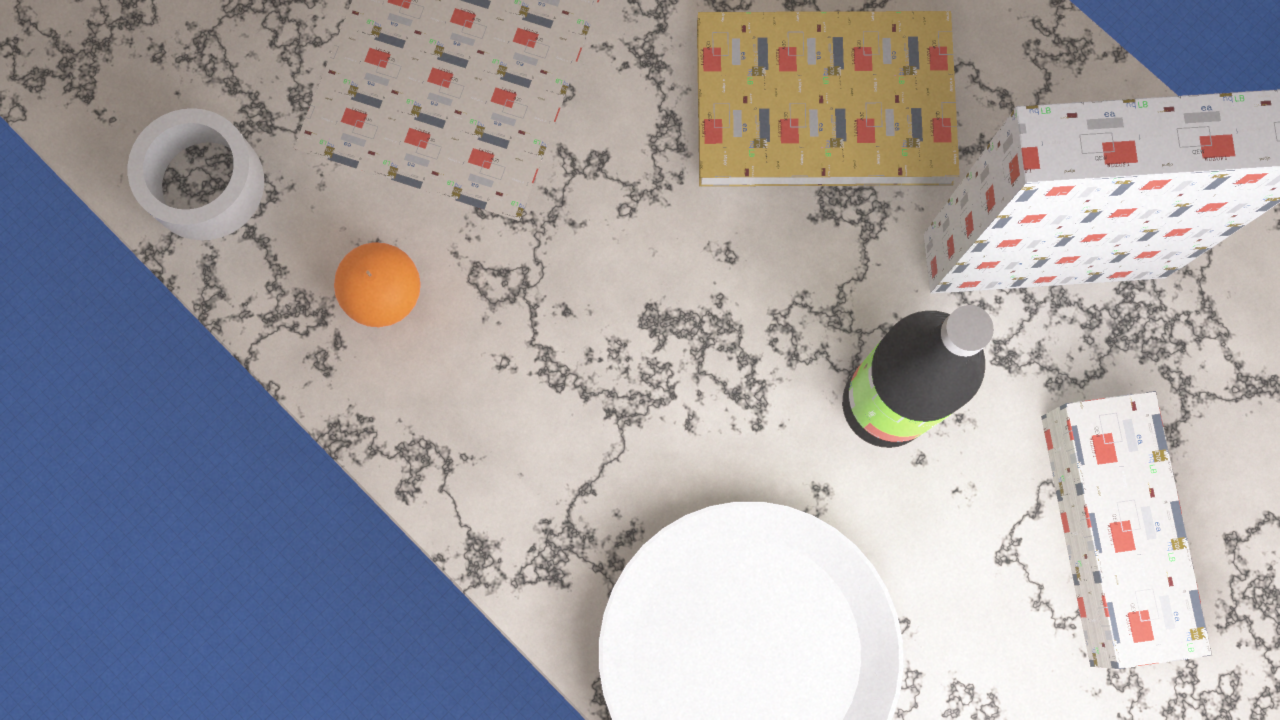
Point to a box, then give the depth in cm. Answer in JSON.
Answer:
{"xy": [1125, 532], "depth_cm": 109.3}

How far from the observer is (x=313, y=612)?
1.841 m

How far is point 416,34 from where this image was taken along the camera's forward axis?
1244 mm

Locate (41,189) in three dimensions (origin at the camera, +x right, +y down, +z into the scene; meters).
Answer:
(-0.836, -0.238, 1.950)

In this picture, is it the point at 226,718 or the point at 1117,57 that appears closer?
the point at 1117,57

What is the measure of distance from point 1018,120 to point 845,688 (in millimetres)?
484

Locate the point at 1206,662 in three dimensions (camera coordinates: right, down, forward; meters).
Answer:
(0.463, 0.247, 1.142)

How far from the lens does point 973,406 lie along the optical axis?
3.878 ft

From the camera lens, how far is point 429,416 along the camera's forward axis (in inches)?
46.44

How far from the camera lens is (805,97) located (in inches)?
47.56

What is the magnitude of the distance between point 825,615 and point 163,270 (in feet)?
2.080

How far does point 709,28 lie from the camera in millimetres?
1220

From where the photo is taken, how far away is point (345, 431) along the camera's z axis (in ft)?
3.862

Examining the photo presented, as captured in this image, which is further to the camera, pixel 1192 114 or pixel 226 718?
pixel 226 718

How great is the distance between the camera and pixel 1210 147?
0.909m

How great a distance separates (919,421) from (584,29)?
478mm

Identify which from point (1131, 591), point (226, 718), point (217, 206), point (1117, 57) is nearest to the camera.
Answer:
point (1131, 591)

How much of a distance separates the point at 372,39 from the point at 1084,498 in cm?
72.2
